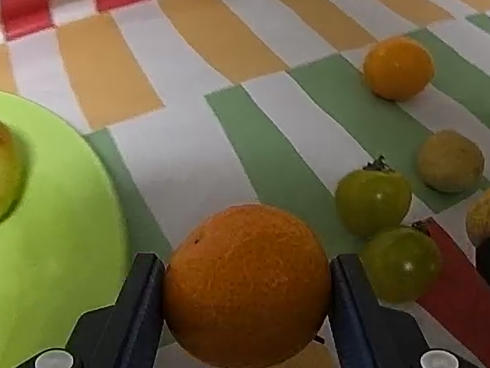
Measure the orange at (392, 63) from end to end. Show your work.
Real size ~ 3.4 cm
Endpoints: (377, 43), (417, 95)
Apparent size = sqrt((417 - 377)**2 + (95 - 43)**2) = 66 px
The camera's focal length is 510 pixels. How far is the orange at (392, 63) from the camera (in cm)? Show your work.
Depth = focal length * real size / apparent size = 510 * 3.4 / 66 = 26.3 cm
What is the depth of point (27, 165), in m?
0.20
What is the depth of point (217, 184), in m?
0.22
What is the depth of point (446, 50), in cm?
29.6
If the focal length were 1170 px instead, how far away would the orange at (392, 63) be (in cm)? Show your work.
Depth = focal length * real size / apparent size = 1170 * 3.4 / 66 = 60.3 cm
